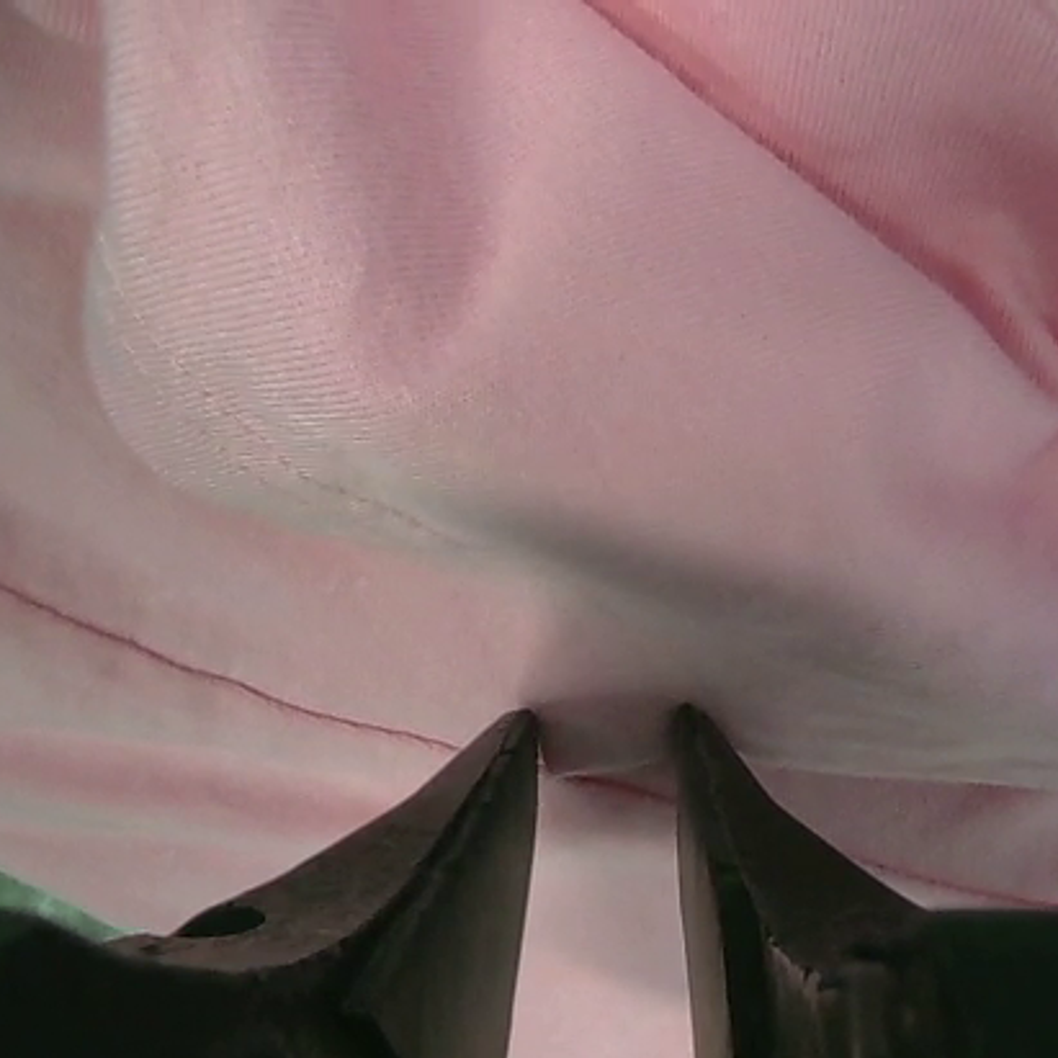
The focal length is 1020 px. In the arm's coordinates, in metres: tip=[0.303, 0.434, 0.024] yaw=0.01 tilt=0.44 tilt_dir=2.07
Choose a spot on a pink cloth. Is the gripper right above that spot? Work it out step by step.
Pink cloth: at (922, 387)
Spot straight below the gripper: (603, 736)
Error right in the picture ≈ 0.038 m
Error up in the picture ≈ 0.060 m
Picture right, in the arm's axes = (cos(yaw), sin(yaw)) = (cos(0.01), sin(0.01)) = (1.000, 0.010)
Picture up, in the arm's axes = (-sin(yaw), cos(yaw)) = (-0.010, 1.000)
Move = error right × picture right + error up × picture up = 0.038 × (1.000, 0.010) + 0.060 × (-0.010, 1.000) = (0.037, 0.060) m
Target = tip + move = (0.303, 0.434) + (0.037, 0.060) = (0.340, 0.494) m
Length of the move = √(0.037² + 0.060²) = 0.070 m
Lined up (within 0.02 m)? 0.070 ≥ 0.02, so no
